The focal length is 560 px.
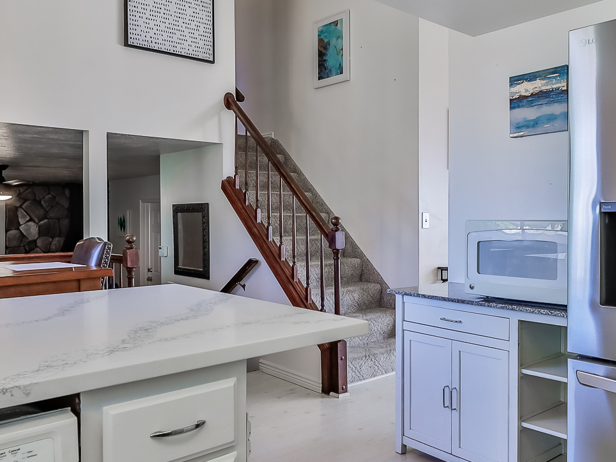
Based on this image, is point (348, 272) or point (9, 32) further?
point (348, 272)

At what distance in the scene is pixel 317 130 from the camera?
629 cm

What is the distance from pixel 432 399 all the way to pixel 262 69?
547 cm

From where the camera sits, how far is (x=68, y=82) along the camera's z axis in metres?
4.81

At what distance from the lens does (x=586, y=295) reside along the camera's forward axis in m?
1.82

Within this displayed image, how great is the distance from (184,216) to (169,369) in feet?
17.0

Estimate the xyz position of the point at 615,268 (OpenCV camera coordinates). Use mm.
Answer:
(1028, 122, 1773)

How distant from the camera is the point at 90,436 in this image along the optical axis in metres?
1.07

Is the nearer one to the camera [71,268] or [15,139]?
[71,268]

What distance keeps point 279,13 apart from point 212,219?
291 centimetres

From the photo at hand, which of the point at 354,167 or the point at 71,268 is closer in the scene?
the point at 71,268

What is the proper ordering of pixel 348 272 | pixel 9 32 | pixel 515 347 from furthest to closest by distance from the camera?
pixel 348 272
pixel 9 32
pixel 515 347

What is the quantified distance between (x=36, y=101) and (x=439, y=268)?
11.9 ft

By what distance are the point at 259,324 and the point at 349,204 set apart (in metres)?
4.49

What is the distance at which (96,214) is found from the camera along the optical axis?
4986 millimetres

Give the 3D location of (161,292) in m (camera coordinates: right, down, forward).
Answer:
(-0.50, 0.22, 2.04)

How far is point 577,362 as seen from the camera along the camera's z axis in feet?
6.17

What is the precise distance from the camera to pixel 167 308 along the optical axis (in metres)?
1.69

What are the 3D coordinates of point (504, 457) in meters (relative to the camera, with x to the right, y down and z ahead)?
(0.87, 0.99, 2.40)

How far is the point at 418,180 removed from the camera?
4927 mm

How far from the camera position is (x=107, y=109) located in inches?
196

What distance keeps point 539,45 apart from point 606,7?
0.34 metres

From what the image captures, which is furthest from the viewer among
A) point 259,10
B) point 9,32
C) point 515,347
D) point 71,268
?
point 259,10
